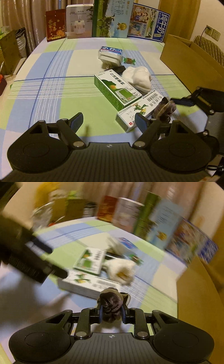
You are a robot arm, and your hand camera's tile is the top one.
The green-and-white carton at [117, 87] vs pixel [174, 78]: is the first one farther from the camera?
No
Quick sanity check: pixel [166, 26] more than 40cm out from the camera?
Yes
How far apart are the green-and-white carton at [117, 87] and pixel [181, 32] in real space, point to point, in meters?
0.930m
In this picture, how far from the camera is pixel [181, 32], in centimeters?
67.7cm
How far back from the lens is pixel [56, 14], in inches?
14.3in
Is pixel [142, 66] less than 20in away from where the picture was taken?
Yes
